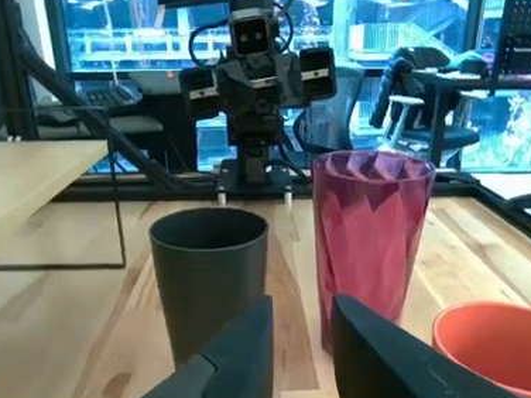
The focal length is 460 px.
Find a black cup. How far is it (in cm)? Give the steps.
Position in the image: (225, 277)
Edges: (160, 292), (266, 271)
Size in pixels = sqrt((266 - 160)^2 + (292 - 271)^2) = 108 px
Real size: about 6.6 cm
Depth = focal length * real size / size in pixels = 460 * 6.6 / 108 = 28.1 cm
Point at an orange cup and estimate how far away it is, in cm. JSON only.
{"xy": [517, 346], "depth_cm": 25.7}
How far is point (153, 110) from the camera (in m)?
1.082
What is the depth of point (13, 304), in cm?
45.8
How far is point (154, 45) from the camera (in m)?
3.306
